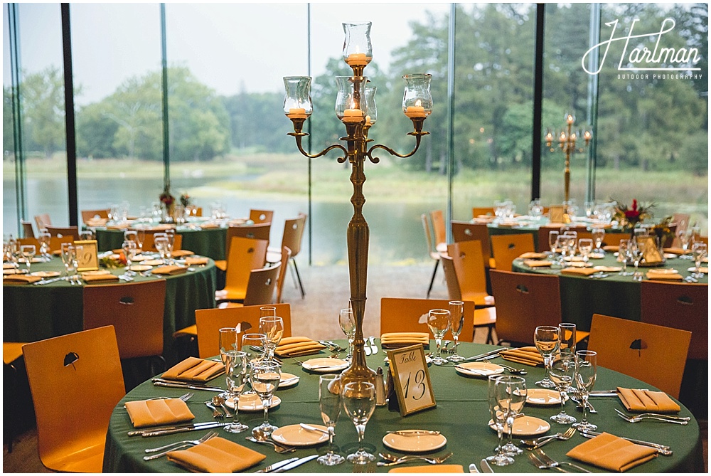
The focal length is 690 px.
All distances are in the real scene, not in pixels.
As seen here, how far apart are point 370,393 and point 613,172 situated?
357 inches

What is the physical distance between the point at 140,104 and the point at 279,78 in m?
2.03

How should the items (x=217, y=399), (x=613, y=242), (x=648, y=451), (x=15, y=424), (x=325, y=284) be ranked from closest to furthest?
(x=648, y=451)
(x=217, y=399)
(x=15, y=424)
(x=613, y=242)
(x=325, y=284)

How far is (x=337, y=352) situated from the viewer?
2.86 m

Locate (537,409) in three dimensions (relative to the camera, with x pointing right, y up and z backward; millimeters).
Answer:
(577, -542, -2193)

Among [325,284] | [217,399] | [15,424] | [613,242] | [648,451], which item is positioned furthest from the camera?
[325,284]

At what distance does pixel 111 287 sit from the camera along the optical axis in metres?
3.81

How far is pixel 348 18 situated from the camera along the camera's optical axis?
33.0 ft

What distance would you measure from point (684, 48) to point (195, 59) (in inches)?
269

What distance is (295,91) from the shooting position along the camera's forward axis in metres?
2.34

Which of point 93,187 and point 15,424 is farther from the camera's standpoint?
point 93,187

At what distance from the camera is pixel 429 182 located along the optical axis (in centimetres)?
1052

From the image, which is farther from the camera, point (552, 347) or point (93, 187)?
point (93, 187)

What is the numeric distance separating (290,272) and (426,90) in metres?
7.55

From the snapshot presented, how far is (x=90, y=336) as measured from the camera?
9.08ft

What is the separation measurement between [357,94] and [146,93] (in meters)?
8.44

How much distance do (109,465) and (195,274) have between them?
286cm

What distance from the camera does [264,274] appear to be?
14.6 ft

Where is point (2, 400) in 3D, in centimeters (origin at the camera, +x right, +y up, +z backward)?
(-199, -92, -391)

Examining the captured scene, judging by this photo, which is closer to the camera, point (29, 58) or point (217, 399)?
point (217, 399)

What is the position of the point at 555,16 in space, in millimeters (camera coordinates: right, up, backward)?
(2806, 3110, -9727)

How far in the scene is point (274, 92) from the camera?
33.5 feet

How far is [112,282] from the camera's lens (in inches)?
176
